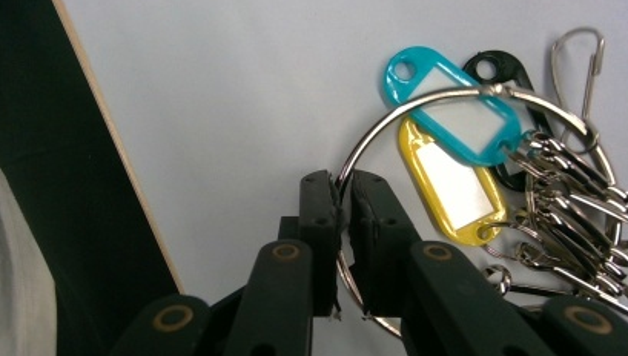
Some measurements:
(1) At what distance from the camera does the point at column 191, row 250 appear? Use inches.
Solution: 4.5 inches.
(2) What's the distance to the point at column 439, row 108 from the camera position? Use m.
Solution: 0.108 meters.
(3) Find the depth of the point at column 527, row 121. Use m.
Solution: 0.108 meters.
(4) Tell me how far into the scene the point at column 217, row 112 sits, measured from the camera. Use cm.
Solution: 11.4 centimeters.
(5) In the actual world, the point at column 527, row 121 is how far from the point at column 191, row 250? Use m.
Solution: 0.120 meters.
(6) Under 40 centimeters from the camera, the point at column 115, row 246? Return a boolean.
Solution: True
